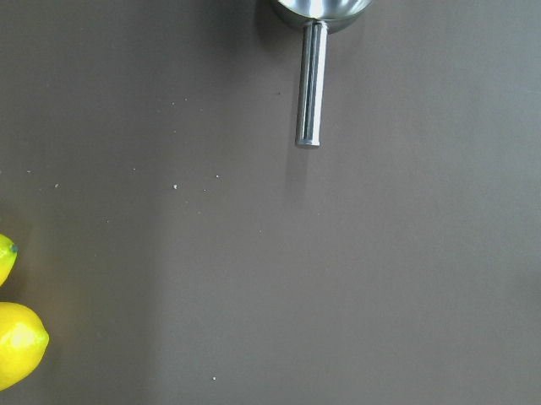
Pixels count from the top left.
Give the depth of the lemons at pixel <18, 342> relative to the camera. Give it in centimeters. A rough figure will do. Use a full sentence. In this image, the depth of the lemons at pixel <18, 342> is roughly 28 cm.
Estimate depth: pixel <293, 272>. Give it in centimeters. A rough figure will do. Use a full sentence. The image puts pixel <293, 272> at a depth of 35 cm.
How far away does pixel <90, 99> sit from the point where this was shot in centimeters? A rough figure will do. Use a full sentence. From where the picture was taken, pixel <90, 99> is about 33 cm away.
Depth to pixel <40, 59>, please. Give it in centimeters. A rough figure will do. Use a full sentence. The depth at pixel <40, 59> is 32 cm.
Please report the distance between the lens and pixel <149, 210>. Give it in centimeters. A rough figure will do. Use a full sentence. Pixel <149, 210> is at a depth of 34 cm.
